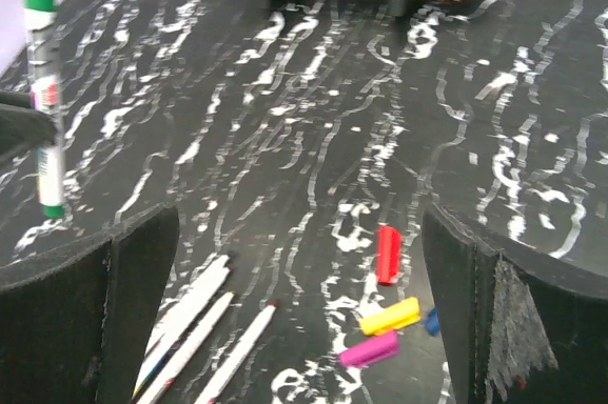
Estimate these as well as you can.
Q1. If the gripper was sweeping rightward in the camera view to line up with the red cap at (387, 253) and stopped now, which describes its error, stopped short or overshot?
A1. stopped short

Q2. Would shifting the gripper to the right, as the camera sees it, shrink its sideways misalignment with the yellow cap at (390, 316)?
A2. yes

